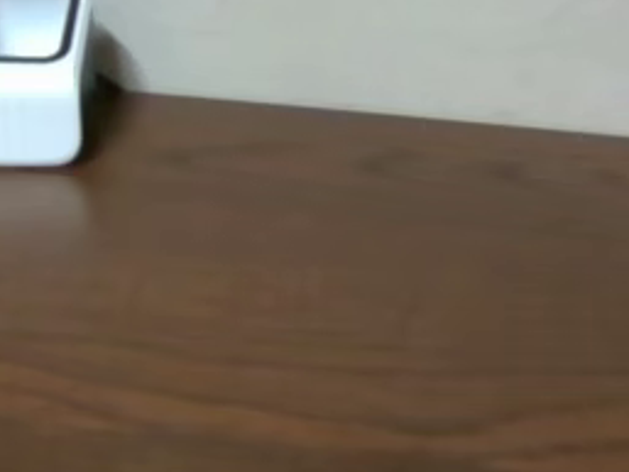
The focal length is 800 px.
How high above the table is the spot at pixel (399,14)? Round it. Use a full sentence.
Measured up from the table, the spot at pixel (399,14) is at 8 cm.
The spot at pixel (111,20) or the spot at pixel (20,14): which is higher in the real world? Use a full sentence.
Of the spot at pixel (111,20) and the spot at pixel (20,14), the spot at pixel (20,14) is higher.
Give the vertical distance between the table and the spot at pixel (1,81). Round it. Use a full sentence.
The spot at pixel (1,81) is 6 cm above the table.
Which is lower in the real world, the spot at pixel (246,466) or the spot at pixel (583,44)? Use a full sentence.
The one that's lower is the spot at pixel (246,466).
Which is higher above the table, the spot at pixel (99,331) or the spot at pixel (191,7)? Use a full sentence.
Of the spot at pixel (99,331) and the spot at pixel (191,7), the spot at pixel (191,7) is higher.
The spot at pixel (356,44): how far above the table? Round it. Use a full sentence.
The spot at pixel (356,44) is 5 cm above the table.
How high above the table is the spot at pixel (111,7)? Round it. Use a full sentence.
Measured up from the table, the spot at pixel (111,7) is at 6 cm.
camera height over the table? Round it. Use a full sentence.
The lens's height over the table is 24 cm.
